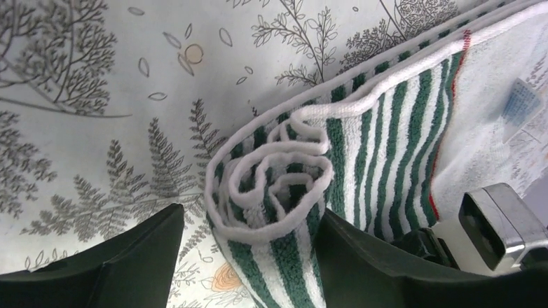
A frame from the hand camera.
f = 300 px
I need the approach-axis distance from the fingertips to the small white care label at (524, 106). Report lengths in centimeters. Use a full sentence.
Ignoring sideways offset, the small white care label at (524, 106) is ahead of the fingertips along the gripper's axis by 9.0 centimeters.
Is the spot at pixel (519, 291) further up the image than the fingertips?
No.
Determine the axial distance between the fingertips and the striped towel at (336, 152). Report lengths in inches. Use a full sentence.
The striped towel at (336, 152) lies ahead of the gripper tips, along the gripper axis, by 1.1 inches.
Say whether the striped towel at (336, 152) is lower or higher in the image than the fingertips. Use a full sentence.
In the image, the striped towel at (336, 152) appears higher than the fingertips.
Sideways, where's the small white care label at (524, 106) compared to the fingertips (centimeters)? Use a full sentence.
Centering the tool tip on the small white care label at (524, 106) calls for a sideways translation of 19.5 centimeters to the right.
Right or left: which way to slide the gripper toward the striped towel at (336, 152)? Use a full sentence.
Aligning the TCP with the striped towel at (336, 152) requires a shift to the right.
